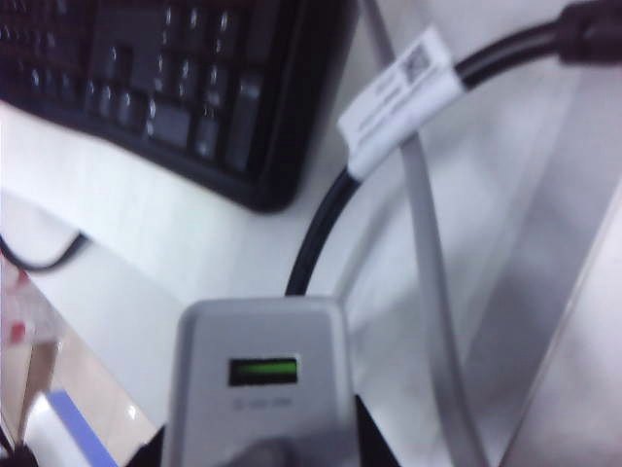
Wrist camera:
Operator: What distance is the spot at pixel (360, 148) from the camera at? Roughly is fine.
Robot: 0.12m
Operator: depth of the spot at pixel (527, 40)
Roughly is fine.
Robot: 0.09m
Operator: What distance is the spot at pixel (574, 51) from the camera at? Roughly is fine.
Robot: 0.08m
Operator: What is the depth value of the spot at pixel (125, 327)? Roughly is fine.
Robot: 0.35m
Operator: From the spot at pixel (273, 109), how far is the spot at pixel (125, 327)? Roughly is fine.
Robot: 0.26m
